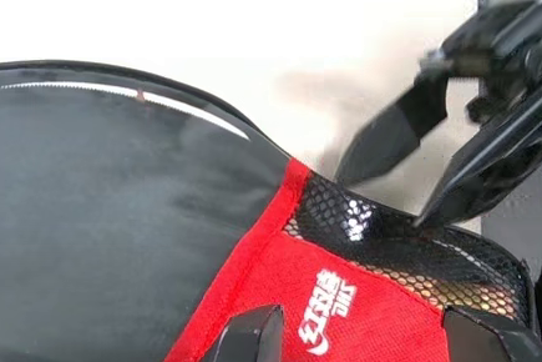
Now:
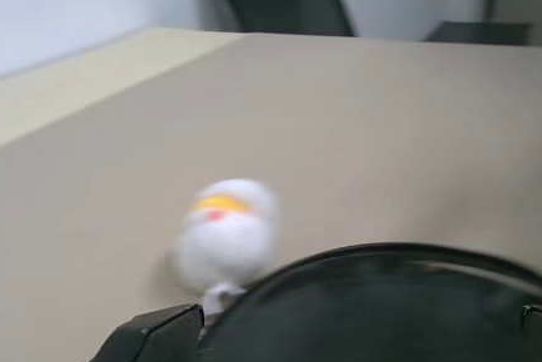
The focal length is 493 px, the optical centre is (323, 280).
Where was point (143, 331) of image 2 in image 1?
on the gripper
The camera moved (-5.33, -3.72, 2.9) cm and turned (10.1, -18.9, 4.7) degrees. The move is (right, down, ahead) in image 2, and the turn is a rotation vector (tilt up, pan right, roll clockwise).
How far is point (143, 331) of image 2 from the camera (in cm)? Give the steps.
Same point in image 1: it moves with the camera, so can't triangulate
Estimated depth ≈ 7.7 cm
